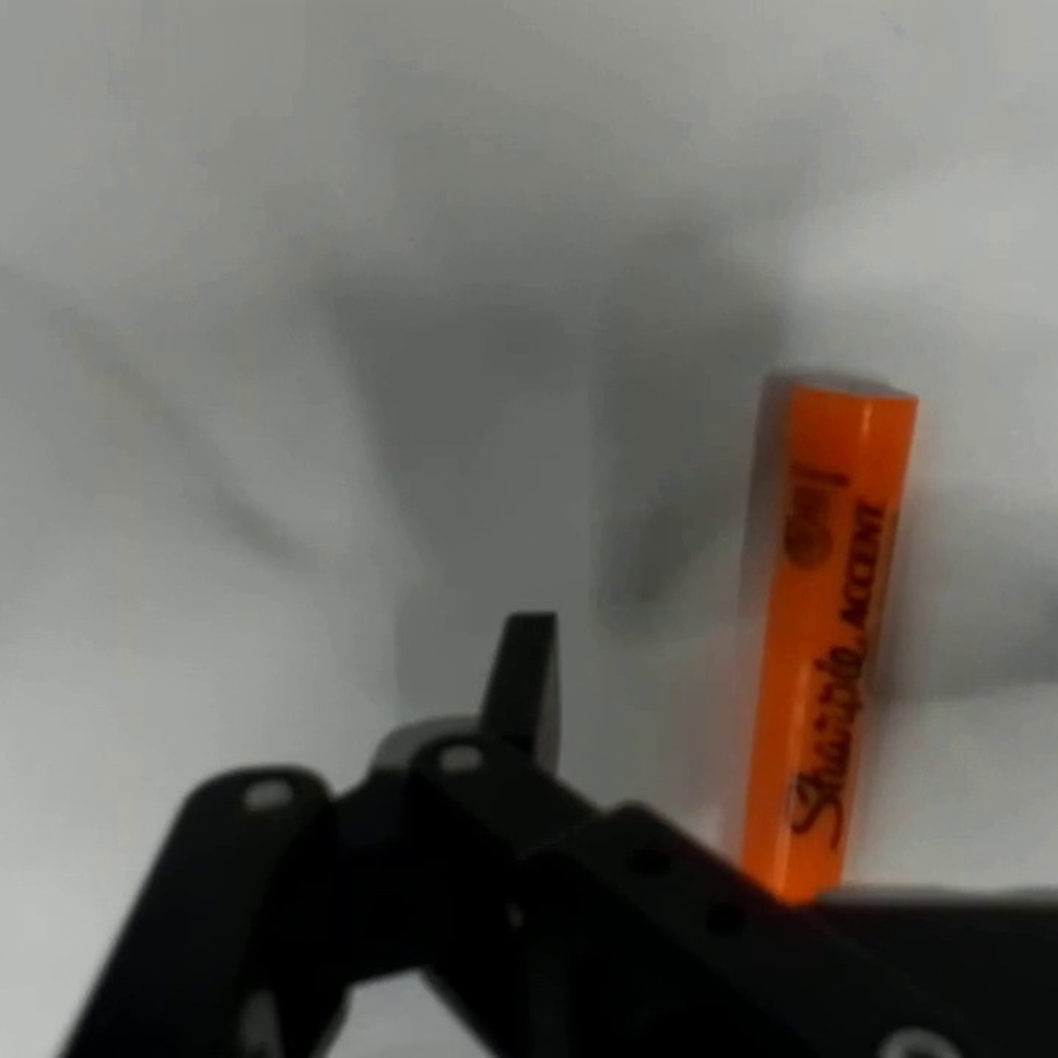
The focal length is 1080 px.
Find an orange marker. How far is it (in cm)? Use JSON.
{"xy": [847, 423], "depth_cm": 14.8}
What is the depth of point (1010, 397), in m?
0.164
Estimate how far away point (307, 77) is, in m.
0.152
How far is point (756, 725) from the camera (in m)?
0.161
